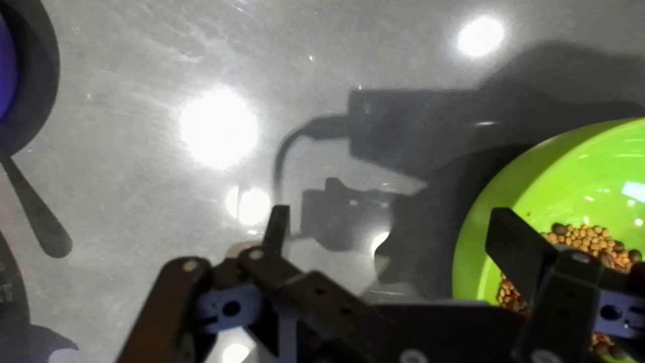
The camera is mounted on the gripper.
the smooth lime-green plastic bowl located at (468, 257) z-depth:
21.5cm.
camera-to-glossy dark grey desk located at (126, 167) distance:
25.5cm.
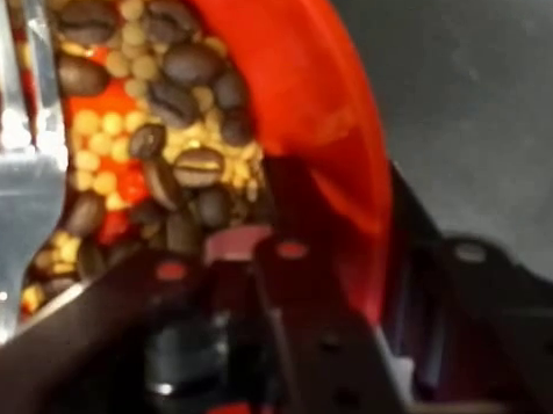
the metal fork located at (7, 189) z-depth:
16.1cm.
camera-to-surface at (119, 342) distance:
10.4cm.
